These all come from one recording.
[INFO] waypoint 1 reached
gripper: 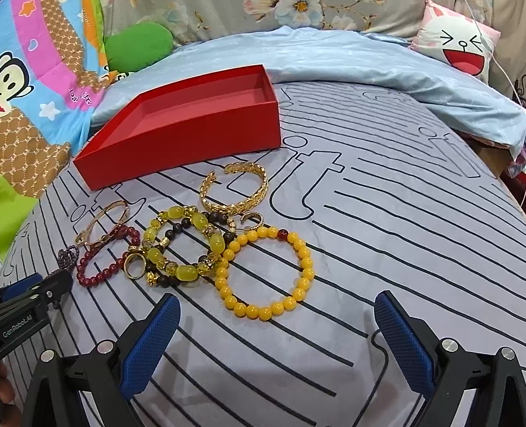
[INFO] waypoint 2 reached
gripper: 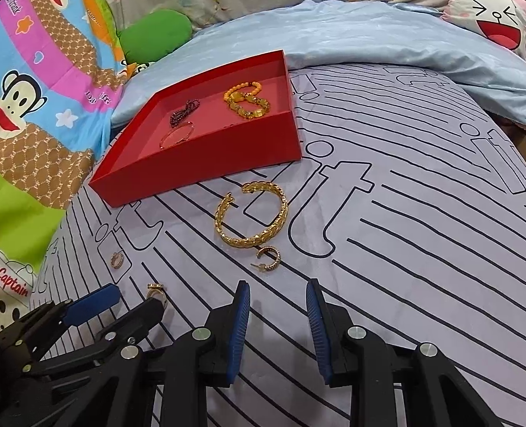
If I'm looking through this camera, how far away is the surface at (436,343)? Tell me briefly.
Roughly 9.5 cm.
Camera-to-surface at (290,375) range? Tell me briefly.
Around 11.4 cm.
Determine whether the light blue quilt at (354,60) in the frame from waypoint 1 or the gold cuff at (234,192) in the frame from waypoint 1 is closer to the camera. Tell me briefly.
Pretty sure it's the gold cuff.
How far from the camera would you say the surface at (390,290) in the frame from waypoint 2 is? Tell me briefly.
It's roughly 12.5 cm from the lens.
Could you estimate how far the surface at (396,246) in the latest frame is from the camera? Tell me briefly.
Somewhere near 13.9 cm.
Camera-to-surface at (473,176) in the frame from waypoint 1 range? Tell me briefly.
The depth is 18.0 cm.
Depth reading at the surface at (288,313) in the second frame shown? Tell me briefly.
Maybe 13.7 cm.
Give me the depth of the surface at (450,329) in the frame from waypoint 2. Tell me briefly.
Looks like 9.6 cm.
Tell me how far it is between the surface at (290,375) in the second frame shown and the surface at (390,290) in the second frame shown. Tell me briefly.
Best guess: 7.8 cm.
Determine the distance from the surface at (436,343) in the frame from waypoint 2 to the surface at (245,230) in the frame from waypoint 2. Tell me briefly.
My estimate is 15.4 cm.
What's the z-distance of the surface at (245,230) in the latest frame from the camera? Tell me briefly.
Roughly 18.4 cm from the viewpoint.
